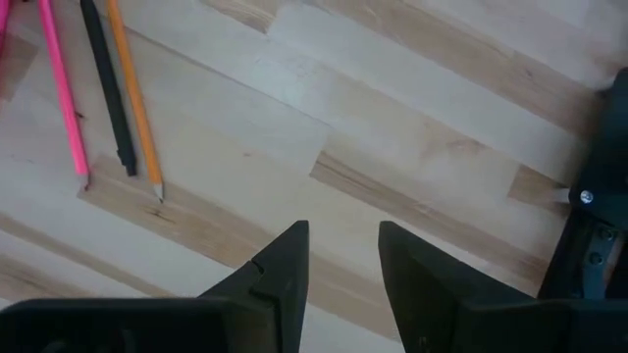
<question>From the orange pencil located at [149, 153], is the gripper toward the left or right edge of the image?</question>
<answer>Right.</answer>
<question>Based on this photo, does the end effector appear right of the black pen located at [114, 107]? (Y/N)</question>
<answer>Y.</answer>
